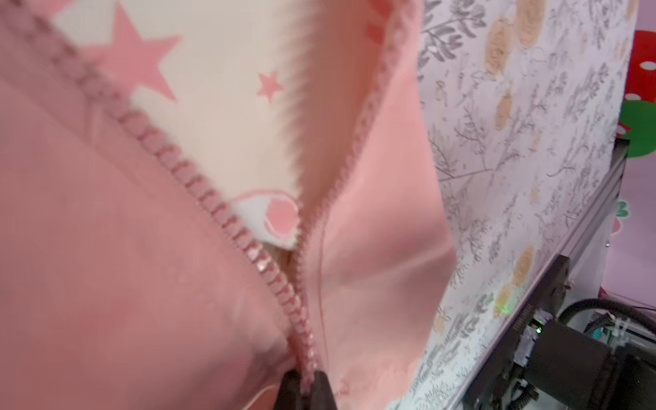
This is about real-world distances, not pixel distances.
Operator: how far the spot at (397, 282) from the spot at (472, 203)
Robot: 10.9 cm
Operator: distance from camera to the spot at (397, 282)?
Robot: 13.7 cm
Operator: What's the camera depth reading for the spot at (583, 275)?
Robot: 49.1 cm
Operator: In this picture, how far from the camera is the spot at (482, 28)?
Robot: 17.7 cm
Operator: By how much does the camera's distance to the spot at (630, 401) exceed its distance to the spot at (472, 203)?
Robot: 5.6 cm
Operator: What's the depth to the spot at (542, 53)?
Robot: 23.3 cm
